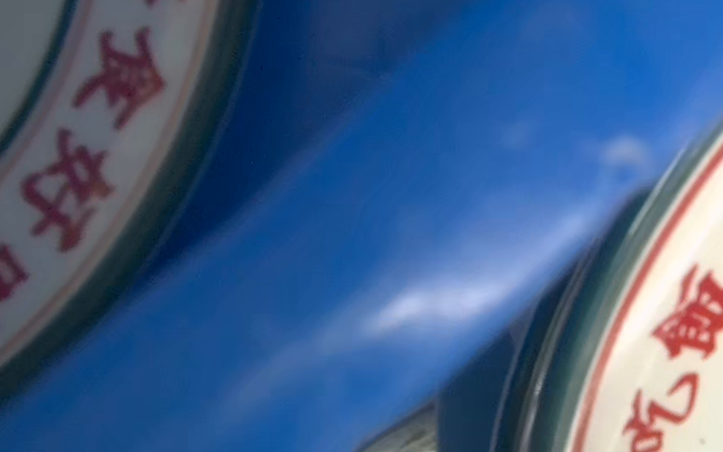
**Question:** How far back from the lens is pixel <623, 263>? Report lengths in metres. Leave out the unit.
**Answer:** 0.075

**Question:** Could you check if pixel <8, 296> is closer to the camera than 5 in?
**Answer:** Yes

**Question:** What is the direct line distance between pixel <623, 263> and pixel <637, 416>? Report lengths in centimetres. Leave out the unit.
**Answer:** 2.5

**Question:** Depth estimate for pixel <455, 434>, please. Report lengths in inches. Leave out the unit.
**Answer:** 4.9

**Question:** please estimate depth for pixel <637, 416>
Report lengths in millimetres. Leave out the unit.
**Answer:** 82

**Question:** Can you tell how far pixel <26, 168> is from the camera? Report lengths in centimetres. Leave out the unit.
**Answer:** 10.4

